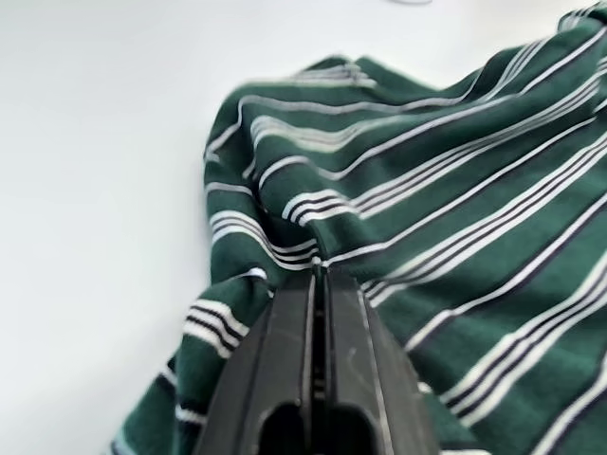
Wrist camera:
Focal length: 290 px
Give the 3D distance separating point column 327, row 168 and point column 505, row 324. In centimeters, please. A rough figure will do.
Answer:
Approximately 9 centimeters.
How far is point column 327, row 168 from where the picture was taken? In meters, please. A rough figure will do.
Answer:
Approximately 0.12 meters.
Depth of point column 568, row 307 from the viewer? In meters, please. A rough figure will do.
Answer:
Approximately 0.10 meters.
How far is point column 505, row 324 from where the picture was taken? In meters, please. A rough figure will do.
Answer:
Approximately 0.10 meters.
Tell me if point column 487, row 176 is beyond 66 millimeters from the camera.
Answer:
Yes.
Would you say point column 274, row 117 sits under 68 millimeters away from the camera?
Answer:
No.
